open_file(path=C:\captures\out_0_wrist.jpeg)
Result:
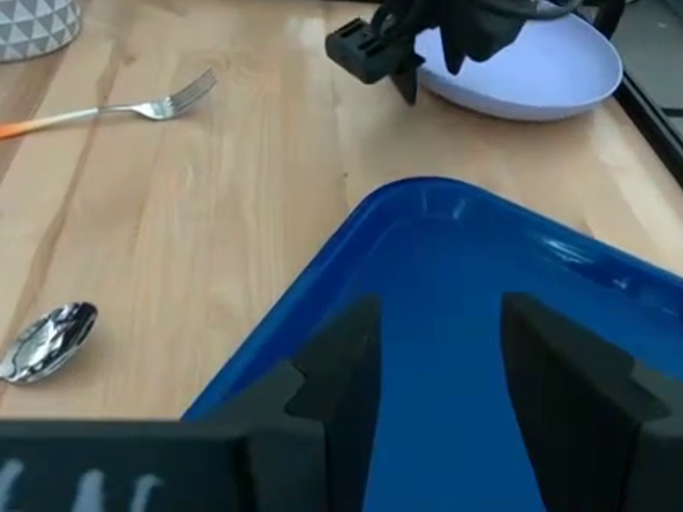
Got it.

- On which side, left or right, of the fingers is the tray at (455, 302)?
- Right
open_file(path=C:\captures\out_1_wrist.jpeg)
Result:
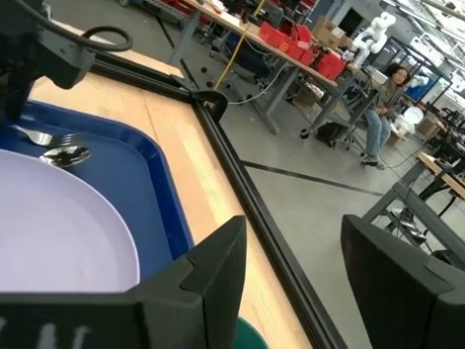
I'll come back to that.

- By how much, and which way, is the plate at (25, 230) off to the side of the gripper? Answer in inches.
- Left by 8.8 inches
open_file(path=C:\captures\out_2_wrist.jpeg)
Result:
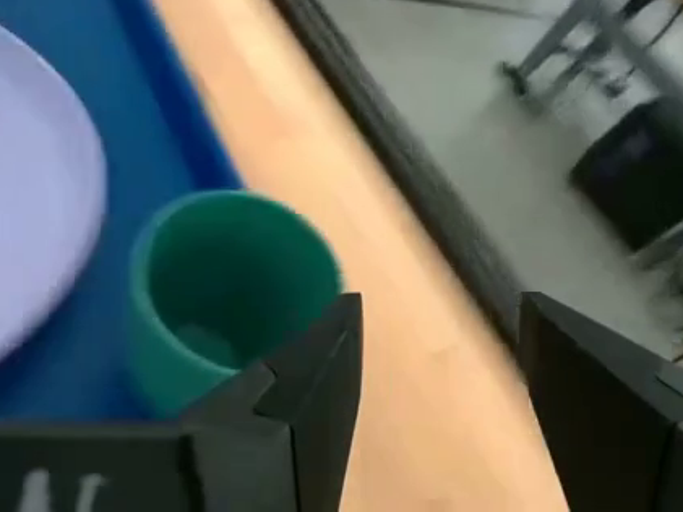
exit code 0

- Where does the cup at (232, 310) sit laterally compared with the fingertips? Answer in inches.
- Left by 3.4 inches
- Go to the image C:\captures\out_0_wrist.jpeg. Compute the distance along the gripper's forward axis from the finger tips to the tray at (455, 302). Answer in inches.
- Around 7.9 inches
